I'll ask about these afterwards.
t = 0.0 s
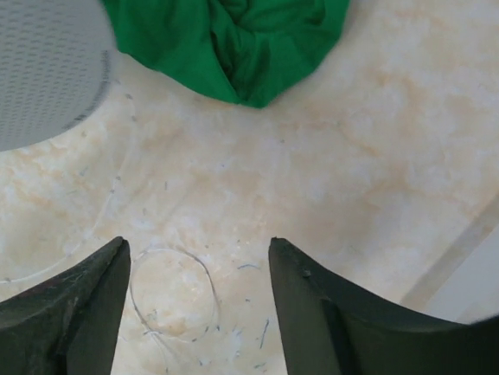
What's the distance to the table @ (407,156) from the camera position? 29.7 centimeters.
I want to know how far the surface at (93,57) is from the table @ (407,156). 23.6 centimeters.
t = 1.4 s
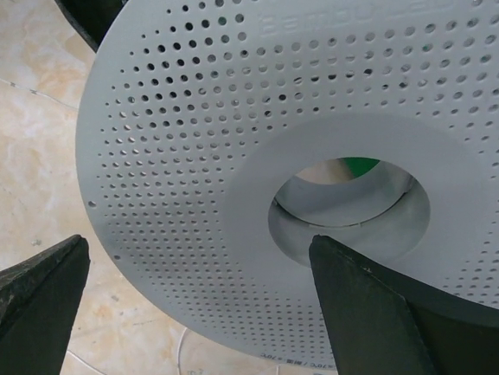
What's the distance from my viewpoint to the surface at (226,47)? 10.2 centimeters.
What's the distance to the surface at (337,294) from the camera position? 12.5 centimeters.
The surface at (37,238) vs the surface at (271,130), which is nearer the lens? The surface at (271,130).
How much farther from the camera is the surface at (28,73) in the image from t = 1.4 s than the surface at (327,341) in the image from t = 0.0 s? 27.0 centimeters.
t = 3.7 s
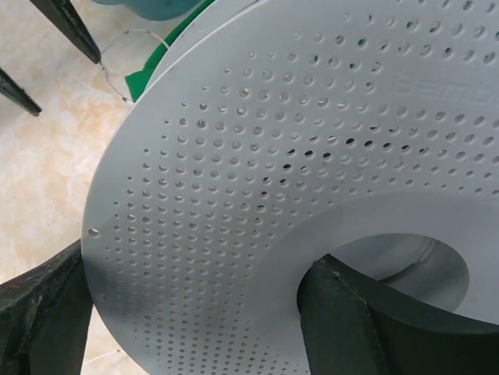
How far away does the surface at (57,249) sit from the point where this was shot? 36.5 centimeters.
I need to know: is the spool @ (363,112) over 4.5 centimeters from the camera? Yes.
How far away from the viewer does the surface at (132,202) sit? 9.8 centimeters.
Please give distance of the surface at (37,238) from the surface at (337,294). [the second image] 27.8 centimeters.
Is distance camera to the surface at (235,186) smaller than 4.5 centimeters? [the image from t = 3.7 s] No.
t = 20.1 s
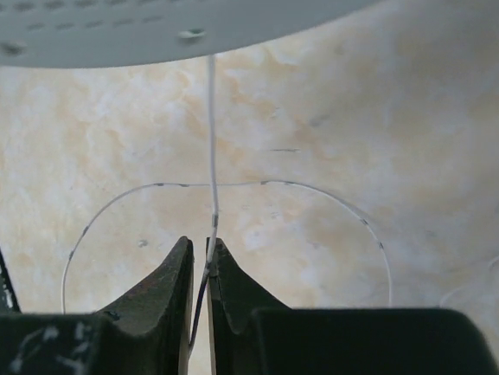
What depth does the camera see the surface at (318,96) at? 20.7 centimeters.
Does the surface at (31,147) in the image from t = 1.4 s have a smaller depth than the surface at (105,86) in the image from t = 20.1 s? No.
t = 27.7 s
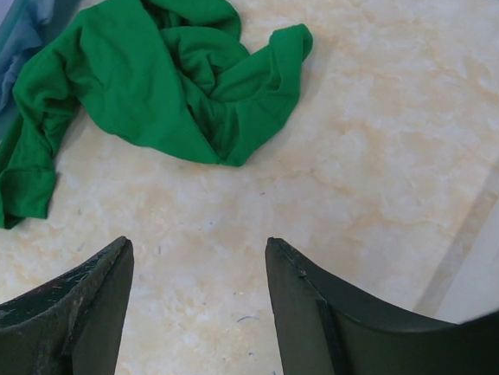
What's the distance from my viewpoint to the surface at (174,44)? 35.7 centimeters.
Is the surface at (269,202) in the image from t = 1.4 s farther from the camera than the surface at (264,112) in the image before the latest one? No.
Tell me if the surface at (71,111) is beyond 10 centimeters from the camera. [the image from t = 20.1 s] Yes.
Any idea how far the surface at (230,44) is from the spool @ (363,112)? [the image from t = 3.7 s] 3.4 centimeters.
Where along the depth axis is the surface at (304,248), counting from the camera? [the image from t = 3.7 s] 11.0 centimeters.
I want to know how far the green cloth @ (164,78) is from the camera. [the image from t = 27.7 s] 34.1 centimeters.
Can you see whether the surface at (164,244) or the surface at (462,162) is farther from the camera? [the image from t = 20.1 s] The surface at (164,244).
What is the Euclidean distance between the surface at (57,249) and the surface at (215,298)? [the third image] 31.3 centimeters.
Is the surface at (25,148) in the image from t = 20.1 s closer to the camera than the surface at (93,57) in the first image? No.
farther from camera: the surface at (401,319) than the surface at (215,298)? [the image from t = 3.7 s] No.
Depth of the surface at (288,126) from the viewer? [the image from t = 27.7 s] 35.1 centimeters.
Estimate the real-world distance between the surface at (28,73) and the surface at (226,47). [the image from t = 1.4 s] 33.6 centimeters.
